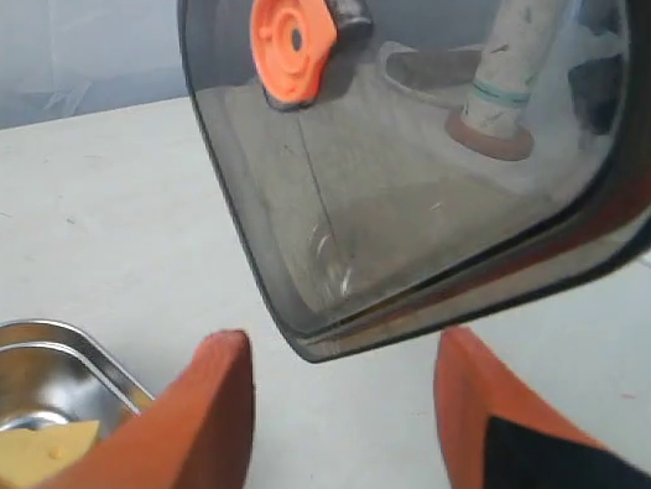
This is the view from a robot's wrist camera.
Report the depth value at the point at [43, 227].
51.0 centimetres
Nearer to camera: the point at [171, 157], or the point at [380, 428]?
the point at [380, 428]
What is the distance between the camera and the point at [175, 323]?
44.5 centimetres
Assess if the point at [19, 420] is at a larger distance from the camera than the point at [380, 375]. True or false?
false
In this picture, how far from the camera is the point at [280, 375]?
42.3 centimetres
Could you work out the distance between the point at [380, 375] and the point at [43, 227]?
30.0 centimetres
